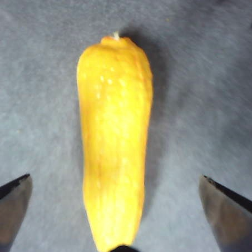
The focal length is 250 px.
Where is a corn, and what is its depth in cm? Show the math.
Pixel: (114, 139)
Opposite edges: (83, 149), (146, 149)
Apparent size = 146 - 83 = 63 px
Real size ≈ 3.6 cm
Depth = focal length * real size / apparent size = 250 * 3.6 / 63 = 14.3 cm
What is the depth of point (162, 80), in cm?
16.1
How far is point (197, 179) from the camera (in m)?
0.17
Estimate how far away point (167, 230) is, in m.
0.18
